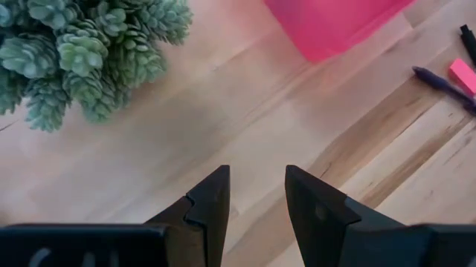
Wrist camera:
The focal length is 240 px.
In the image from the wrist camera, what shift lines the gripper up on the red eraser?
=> right by 0.260 meters and up by 0.027 meters
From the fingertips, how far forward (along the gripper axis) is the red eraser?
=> approximately 0.203 meters
